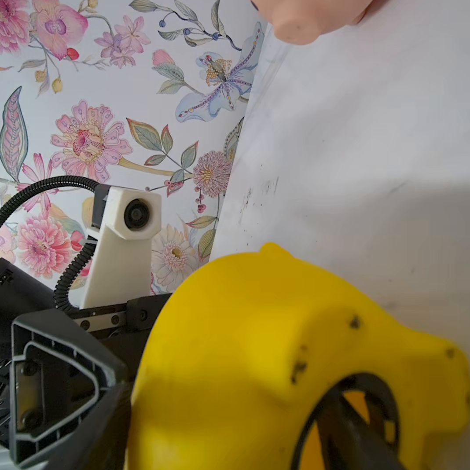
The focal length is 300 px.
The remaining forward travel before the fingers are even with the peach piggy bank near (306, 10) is 14.5 cm.
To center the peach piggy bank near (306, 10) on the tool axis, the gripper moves 4.7 cm right and 12.0 cm up.
